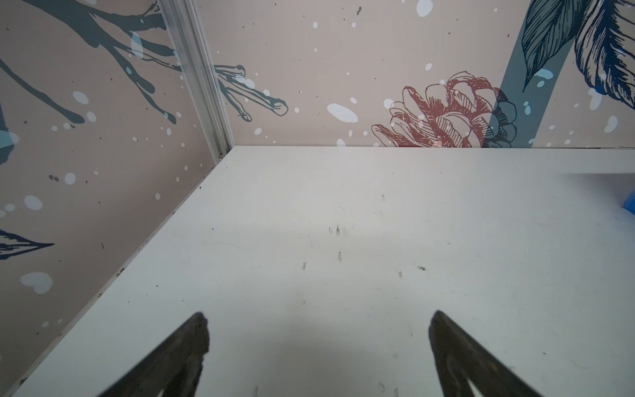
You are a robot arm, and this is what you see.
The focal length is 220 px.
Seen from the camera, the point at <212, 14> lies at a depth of 0.394 metres.
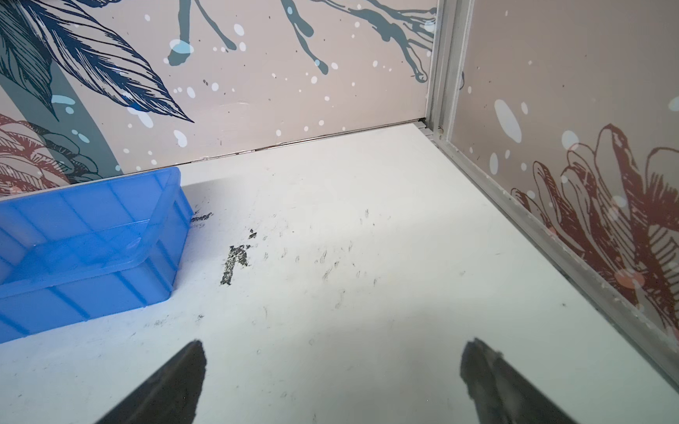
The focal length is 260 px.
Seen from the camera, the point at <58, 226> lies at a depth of 0.291 metres.
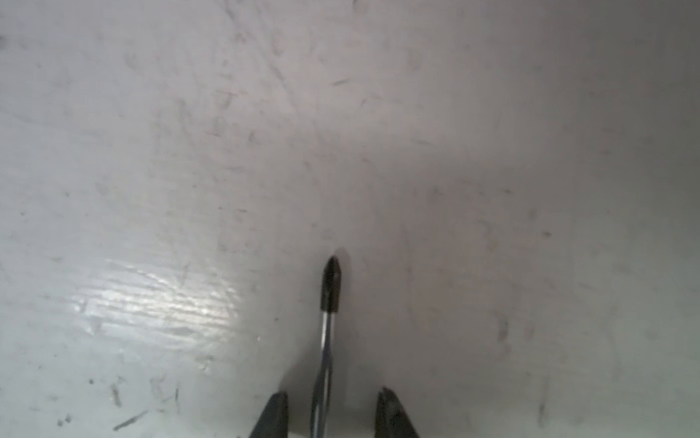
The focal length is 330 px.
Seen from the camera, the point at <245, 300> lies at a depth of 0.089 metres.
